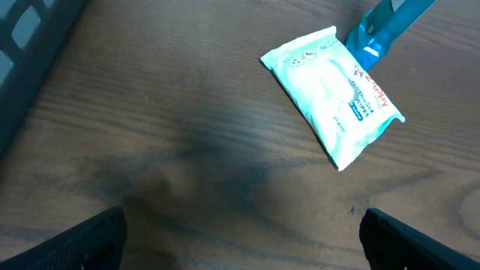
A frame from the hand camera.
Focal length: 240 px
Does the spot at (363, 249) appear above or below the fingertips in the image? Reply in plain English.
In the image, the spot at (363, 249) is below the fingertips.
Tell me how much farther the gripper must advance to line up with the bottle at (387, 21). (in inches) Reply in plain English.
In the pointing direction, the distance still to close between the jaws and the bottle at (387, 21) is 6.8 in.
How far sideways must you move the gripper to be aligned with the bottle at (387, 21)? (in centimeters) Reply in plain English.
The sideways correction needed to align the end effector with the bottle at (387, 21) is 13.3 cm right.
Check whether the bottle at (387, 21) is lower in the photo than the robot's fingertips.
No.
